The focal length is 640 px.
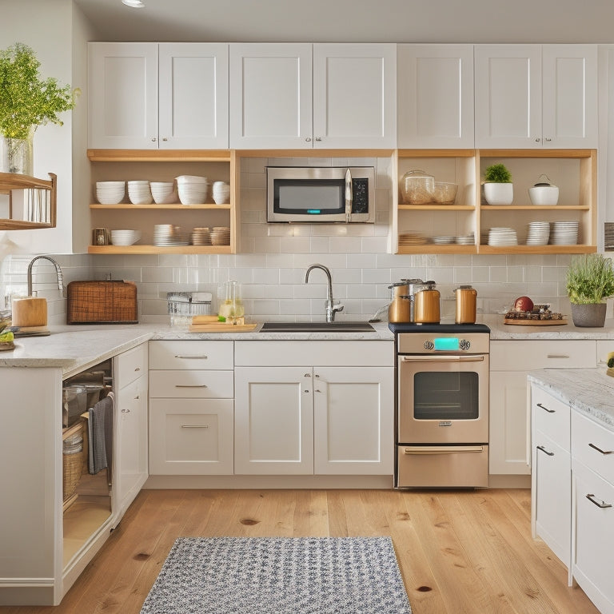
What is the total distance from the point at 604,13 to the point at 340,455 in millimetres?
2912

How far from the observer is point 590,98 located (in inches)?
155

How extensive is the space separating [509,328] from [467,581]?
1750 millimetres

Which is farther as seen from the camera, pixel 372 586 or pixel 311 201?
pixel 311 201

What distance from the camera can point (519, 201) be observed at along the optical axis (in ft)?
14.1

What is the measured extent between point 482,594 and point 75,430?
5.72 ft

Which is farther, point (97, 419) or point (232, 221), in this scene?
point (232, 221)

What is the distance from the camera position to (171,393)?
3.68 m

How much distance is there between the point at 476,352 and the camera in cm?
364

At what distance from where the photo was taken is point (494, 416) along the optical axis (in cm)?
368

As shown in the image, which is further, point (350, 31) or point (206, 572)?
point (350, 31)

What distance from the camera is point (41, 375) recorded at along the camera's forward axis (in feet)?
7.78

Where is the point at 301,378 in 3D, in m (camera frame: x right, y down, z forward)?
(-0.03, 0.41, 3.65)

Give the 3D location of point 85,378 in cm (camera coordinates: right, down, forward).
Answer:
(-98, 31, 283)

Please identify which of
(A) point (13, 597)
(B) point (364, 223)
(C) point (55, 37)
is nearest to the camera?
(A) point (13, 597)

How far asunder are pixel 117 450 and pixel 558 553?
1943 mm

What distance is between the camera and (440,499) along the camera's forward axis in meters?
3.58

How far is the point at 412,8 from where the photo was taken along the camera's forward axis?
11.6ft

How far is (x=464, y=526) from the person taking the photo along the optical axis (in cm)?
318

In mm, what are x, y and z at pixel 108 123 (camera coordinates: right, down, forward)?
(-1198, -1106, 3883)

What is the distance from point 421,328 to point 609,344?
1.07 metres

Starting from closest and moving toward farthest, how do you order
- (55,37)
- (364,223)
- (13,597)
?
(13,597)
(55,37)
(364,223)

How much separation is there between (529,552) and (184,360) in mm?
2035
